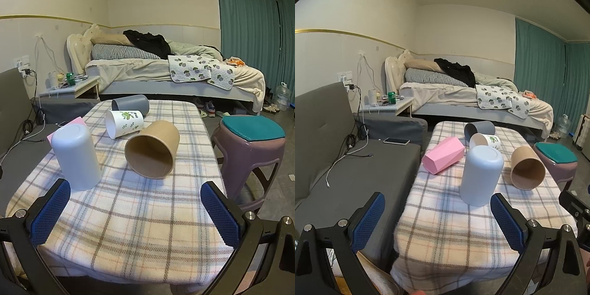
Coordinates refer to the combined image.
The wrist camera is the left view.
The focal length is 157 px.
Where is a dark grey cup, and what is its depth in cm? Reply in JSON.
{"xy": [131, 105], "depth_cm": 44.5}
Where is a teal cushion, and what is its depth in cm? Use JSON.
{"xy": [253, 137], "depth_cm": 43.0}
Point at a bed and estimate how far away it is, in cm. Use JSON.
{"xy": [174, 77], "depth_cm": 138.5}
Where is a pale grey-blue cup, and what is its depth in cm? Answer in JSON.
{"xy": [75, 155], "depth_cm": 22.2}
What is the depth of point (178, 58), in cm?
140.0
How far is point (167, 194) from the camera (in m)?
0.241
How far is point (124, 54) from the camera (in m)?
1.540
